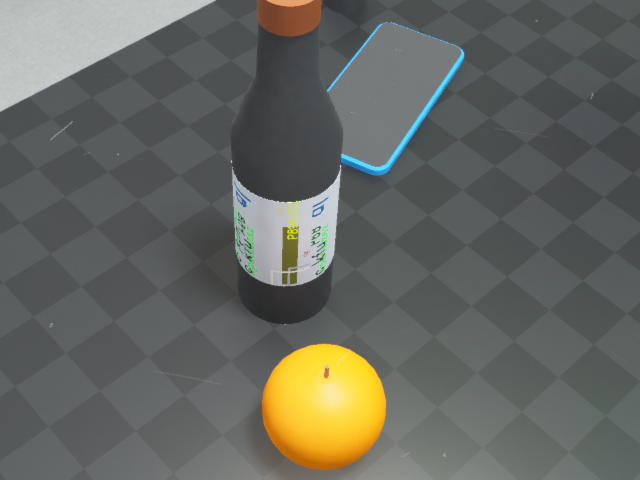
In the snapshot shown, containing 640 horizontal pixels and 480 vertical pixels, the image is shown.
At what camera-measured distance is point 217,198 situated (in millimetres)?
671

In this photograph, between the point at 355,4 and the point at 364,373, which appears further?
the point at 355,4

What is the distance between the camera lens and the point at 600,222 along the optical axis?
671 millimetres

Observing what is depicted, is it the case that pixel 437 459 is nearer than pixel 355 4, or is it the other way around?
pixel 437 459

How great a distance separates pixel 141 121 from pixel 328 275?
210mm

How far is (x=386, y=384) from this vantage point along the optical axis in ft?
1.914

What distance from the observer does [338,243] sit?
650 mm

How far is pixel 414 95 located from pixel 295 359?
0.925 feet

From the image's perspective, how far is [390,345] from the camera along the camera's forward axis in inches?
23.66

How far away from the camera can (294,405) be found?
1.666 feet

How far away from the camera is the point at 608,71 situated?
2.526ft

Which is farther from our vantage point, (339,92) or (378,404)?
(339,92)

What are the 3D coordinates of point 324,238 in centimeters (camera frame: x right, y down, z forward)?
(0.3, -0.1, 55.8)

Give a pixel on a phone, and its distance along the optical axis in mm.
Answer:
(389, 93), 732 mm

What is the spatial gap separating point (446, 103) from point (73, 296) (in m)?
0.313

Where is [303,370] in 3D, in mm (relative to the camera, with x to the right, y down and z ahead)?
(-9, 69, 516)

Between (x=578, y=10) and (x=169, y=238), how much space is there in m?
0.406

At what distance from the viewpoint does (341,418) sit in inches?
19.88
